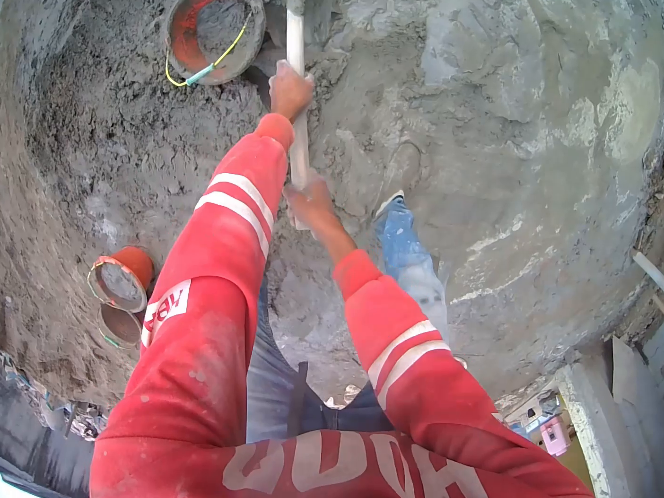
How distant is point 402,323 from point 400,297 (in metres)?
0.035

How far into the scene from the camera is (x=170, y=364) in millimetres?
186

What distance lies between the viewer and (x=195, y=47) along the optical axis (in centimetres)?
63.9

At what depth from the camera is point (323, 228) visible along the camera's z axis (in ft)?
1.465

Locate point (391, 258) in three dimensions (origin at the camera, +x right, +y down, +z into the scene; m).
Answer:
(0.149, 0.025, 0.713)

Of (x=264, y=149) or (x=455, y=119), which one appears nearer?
(x=264, y=149)

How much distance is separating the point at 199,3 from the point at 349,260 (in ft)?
2.625

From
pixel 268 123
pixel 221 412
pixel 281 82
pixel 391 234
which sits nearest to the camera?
pixel 221 412

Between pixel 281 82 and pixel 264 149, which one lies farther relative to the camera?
pixel 281 82

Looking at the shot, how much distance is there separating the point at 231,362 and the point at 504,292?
1365 mm

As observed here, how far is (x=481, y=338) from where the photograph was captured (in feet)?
4.472

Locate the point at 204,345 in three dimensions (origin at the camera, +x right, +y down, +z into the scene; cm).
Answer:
(-10.1, 7.7, 20.5)

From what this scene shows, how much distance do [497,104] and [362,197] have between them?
1.886 feet

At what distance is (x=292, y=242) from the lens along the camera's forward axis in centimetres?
106.5

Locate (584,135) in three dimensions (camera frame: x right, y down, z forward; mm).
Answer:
(1058, -456, 794)

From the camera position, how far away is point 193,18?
0.557m

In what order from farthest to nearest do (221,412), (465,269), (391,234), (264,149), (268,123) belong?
(465,269) > (391,234) > (268,123) > (264,149) > (221,412)

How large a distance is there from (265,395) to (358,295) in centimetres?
33.0

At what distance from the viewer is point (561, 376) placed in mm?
1552

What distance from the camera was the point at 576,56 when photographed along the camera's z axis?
0.608 meters

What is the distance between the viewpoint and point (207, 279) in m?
0.242

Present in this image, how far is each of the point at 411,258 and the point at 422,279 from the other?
0.094 meters
